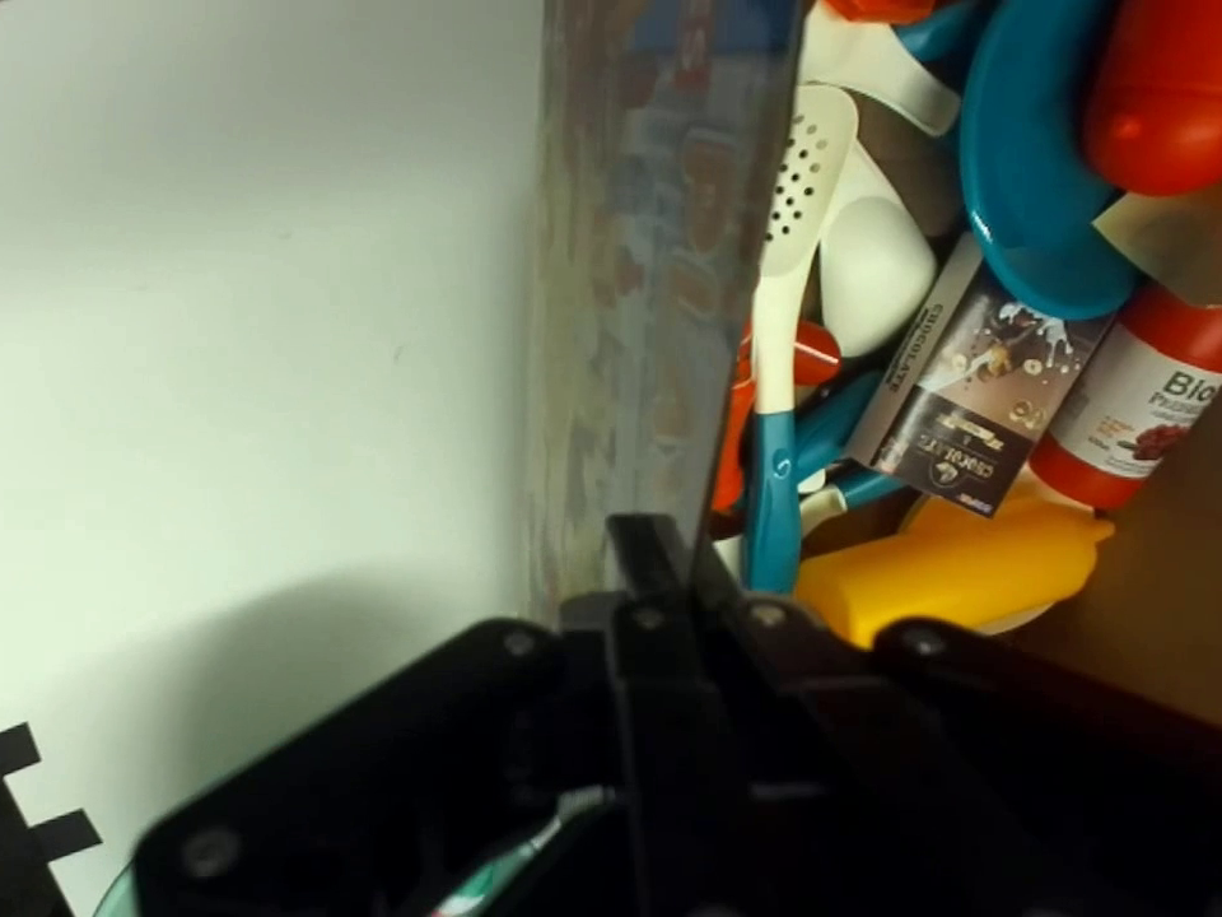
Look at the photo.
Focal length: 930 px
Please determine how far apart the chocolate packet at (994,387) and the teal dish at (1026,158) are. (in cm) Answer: About 6.3 cm
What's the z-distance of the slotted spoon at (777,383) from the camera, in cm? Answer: About 27.9 cm
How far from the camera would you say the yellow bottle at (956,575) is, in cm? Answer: About 28.4 cm
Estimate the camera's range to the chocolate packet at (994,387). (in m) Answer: About 0.271 m
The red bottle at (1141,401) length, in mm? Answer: About 65 mm
